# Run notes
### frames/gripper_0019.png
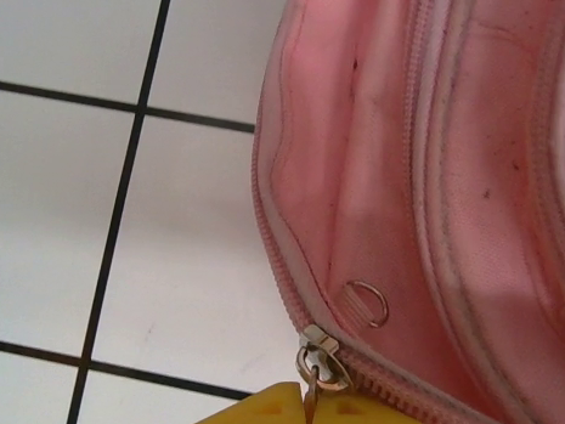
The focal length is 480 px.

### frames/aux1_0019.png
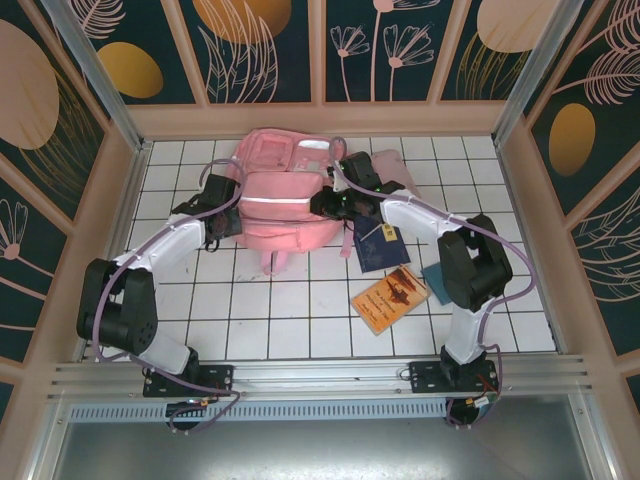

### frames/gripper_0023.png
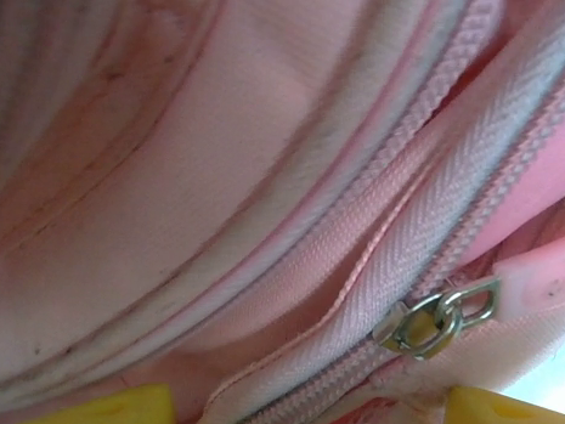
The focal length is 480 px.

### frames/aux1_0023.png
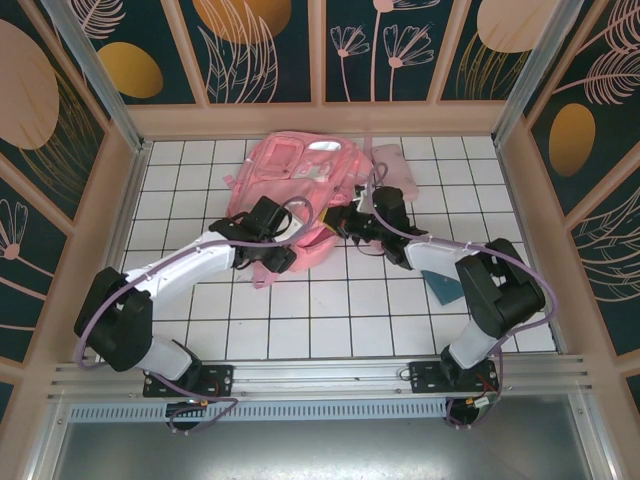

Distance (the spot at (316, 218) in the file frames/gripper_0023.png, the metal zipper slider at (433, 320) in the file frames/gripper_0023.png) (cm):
2.7
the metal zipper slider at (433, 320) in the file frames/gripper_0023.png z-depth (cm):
8.3
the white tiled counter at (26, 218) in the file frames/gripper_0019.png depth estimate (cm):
19.0
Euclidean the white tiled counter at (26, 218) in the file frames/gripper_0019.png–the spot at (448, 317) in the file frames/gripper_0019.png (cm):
16.1
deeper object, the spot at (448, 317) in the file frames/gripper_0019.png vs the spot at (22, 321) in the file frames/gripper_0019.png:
spot at (22, 321) in the file frames/gripper_0019.png
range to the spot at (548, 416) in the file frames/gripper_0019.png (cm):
13.8
